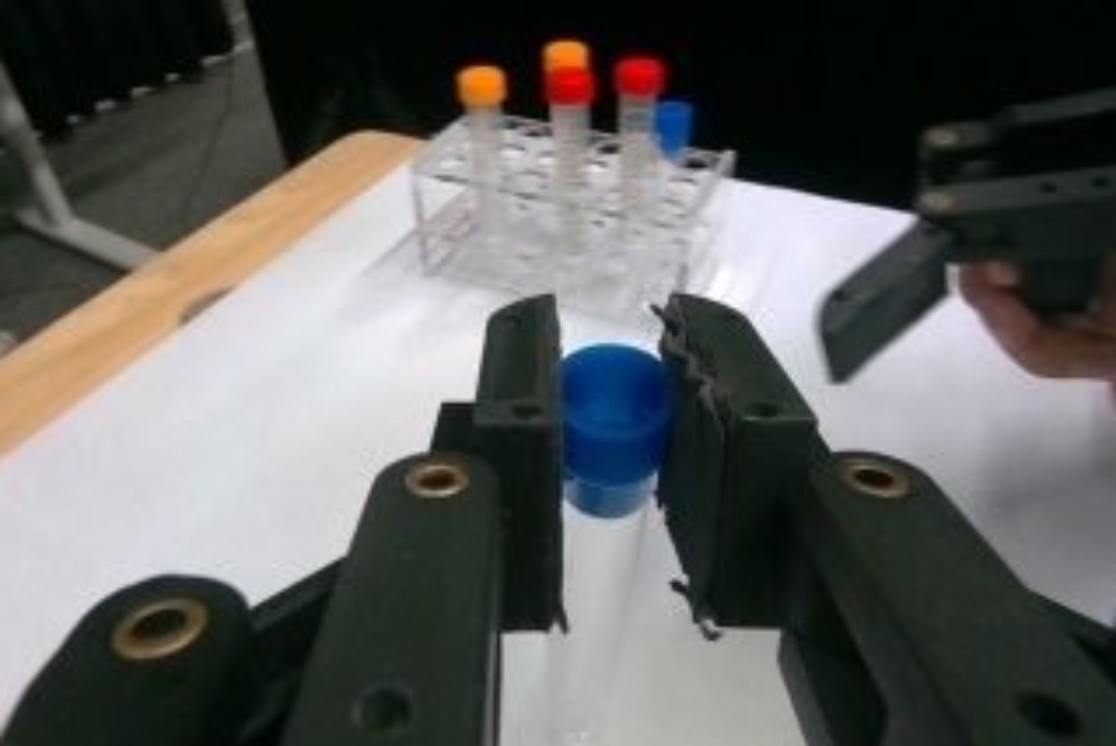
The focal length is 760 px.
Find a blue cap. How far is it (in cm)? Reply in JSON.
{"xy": [613, 380], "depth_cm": 10.4}
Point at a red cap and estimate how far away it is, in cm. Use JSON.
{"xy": [638, 68], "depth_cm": 35.6}
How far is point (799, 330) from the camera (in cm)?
39.9
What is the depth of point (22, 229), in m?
1.704
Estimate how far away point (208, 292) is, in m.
0.473
